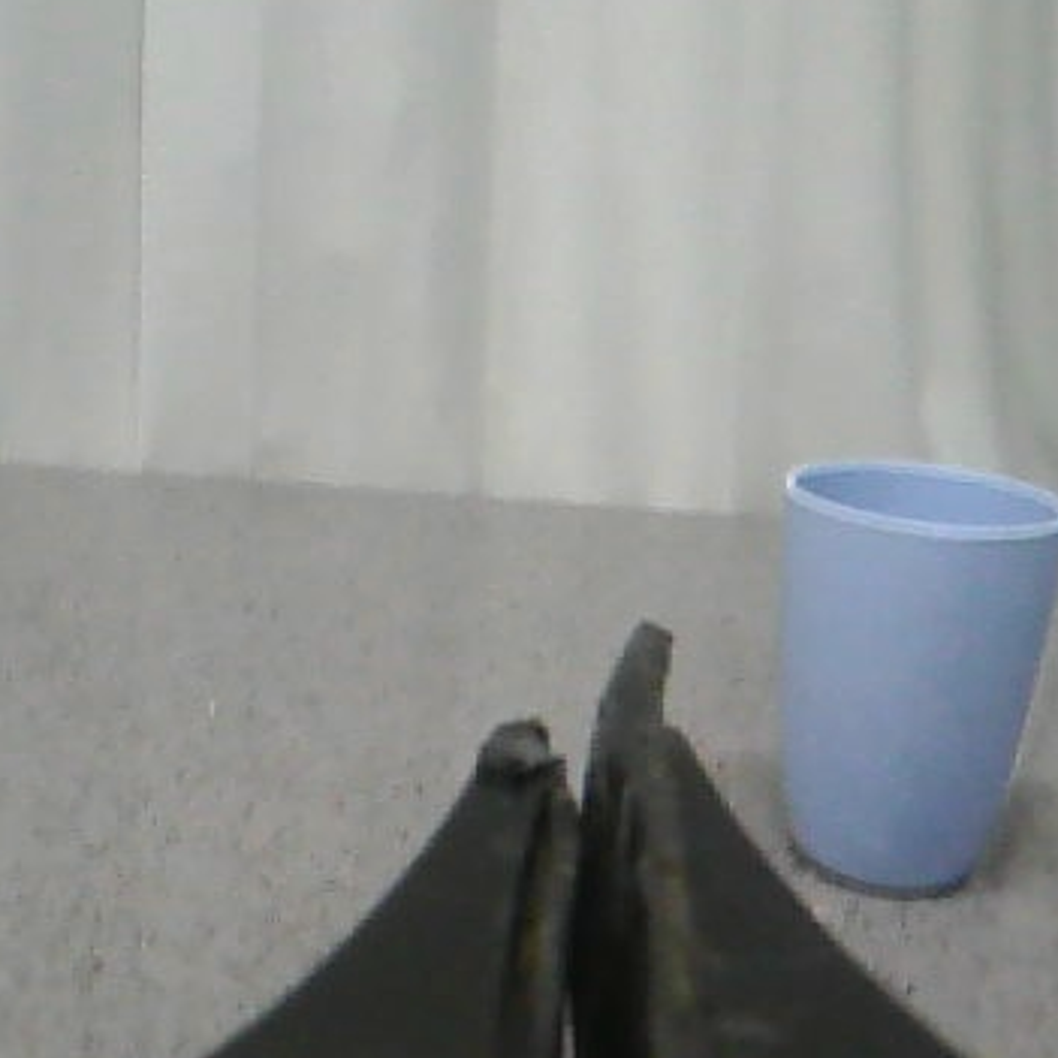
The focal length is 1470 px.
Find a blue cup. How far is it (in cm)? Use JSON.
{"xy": [923, 568], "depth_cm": 37.8}
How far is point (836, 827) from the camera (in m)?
0.411
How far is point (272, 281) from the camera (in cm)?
77.6
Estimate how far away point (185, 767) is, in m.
0.456
